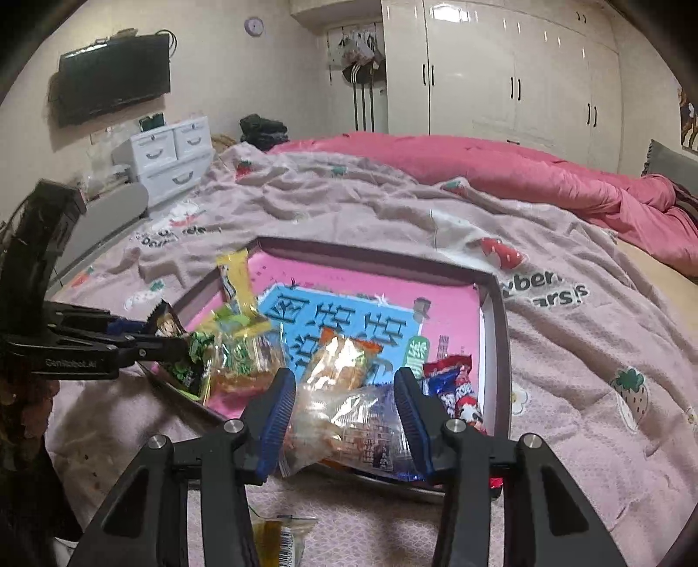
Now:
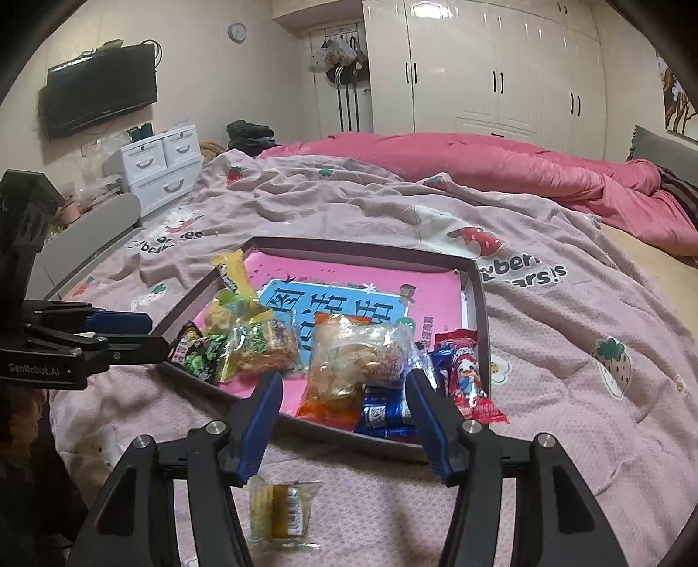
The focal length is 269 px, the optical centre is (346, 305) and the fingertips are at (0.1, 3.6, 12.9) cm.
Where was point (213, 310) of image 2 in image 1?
[207, 317]
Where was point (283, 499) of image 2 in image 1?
[276, 537]
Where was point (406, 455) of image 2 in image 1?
[413, 495]
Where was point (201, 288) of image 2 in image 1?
[200, 289]
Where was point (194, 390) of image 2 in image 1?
[184, 404]
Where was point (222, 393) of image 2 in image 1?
[211, 411]
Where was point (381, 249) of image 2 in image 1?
[395, 257]
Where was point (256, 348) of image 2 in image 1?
[240, 369]
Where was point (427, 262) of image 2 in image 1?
[444, 274]
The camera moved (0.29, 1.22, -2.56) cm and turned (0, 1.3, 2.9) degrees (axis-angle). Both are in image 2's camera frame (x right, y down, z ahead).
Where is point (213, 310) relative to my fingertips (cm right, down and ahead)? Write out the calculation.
Same point in image 1: (207, 317)
Lens distortion: too large to triangulate
Depth by eye ≈ 23.9 cm
Right of the camera ≈ -13.0 cm
Down from the camera ≈ 0.5 cm
Offset = (right, down, depth) - fingertips = (-13.0, 0.5, 23.9) - (0.1, 3.6, 12.9) = (-13.1, -3.1, 11.0) cm
Would the fingertips close on that exact spot? no
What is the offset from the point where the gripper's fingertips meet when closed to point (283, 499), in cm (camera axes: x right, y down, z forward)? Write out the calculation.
Same point in image 1: (276, 537)
Lens distortion: too large to triangulate
Depth by eye ≈ 12.3 cm
Right of the camera ≈ -3.6 cm
Down from the camera ≈ 11.3 cm
Offset = (right, down, depth) - fingertips = (-3.6, 11.3, 12.3) - (0.1, 3.6, 12.9) = (-3.7, 7.7, -0.6) cm
Would the fingertips close on that exact spot? no
